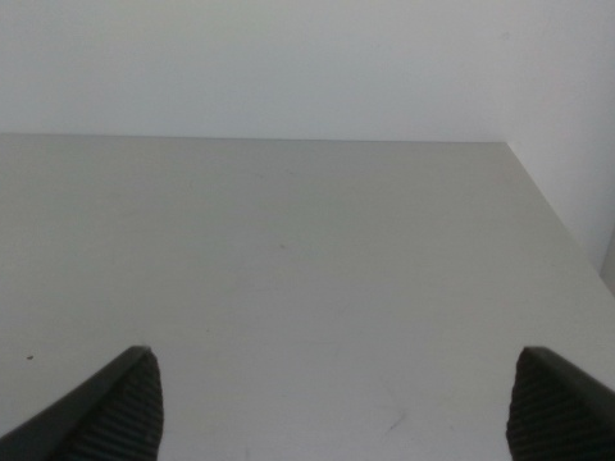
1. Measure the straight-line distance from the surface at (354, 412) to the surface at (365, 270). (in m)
0.133 m
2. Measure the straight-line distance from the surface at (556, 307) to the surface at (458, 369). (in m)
0.101 m
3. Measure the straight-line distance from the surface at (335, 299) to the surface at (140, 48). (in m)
0.352 m
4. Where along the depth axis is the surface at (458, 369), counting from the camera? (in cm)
34.2 cm
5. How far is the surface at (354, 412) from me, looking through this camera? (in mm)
312 mm
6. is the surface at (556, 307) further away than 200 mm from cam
Yes
